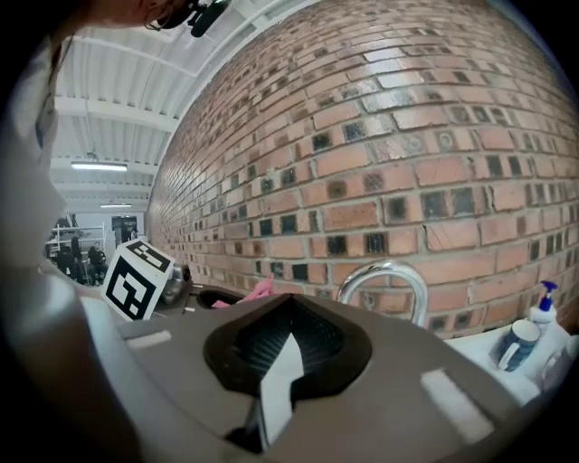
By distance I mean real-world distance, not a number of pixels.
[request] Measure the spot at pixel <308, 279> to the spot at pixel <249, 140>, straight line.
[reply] about 47.7 centimetres
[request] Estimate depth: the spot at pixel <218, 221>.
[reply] about 52.6 centimetres
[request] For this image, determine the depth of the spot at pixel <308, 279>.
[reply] about 32.2 centimetres
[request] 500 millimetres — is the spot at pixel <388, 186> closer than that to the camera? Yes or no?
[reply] yes
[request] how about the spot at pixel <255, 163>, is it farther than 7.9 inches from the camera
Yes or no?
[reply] yes
